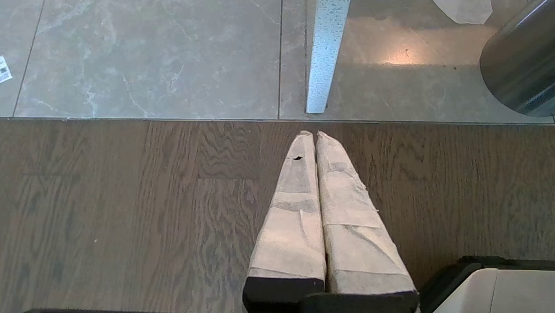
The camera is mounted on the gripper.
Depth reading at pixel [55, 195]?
It's 69.4 centimeters away.
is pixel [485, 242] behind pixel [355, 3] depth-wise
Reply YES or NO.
NO.
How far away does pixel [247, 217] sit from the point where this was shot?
I'd say 66.2 centimeters.
